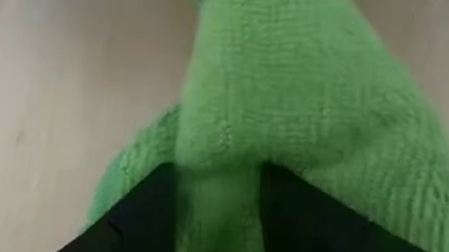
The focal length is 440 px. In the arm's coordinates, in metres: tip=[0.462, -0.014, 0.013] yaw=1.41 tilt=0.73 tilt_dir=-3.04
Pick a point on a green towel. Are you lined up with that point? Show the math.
Green towel: pixel (282, 97)
Spot straight below the gripper: (217, 191)
Error right in the image ≈ 0.018 m
Error up in the image ≈ 0.020 m
Image right, in the arm's axes = (cos(yaw), sin(yaw)) = (cos(1.41), sin(1.41)) = (0.160, 0.987)
Image up, in the arm's axes = (-sin(yaw), cos(yaw)) = (-0.987, 0.160)
Move = error right · image right + error up · image up = 0.018 · (0.160, 0.987) + 0.020 · (-0.987, 0.160) = (-0.017, 0.021) m
Goal = tip + move = (0.462, -0.014) + (-0.017, 0.021) = (0.445, 0.007) m
Length of the move = √((-0.017)² + 0.021²) = 0.027 m
Lined up (within 0.02 m)? 0.027 ≥ 0.02, so no
